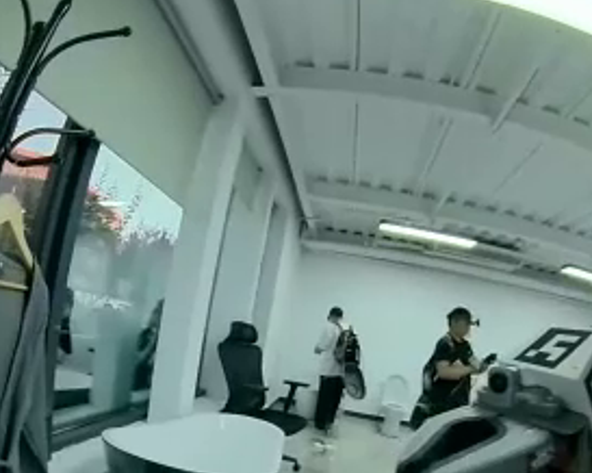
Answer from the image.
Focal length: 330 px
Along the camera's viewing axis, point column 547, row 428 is 0.16 metres out.
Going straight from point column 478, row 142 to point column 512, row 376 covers 2.79 metres.
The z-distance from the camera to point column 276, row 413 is 2.26 metres.
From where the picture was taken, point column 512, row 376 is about 0.21 metres away.
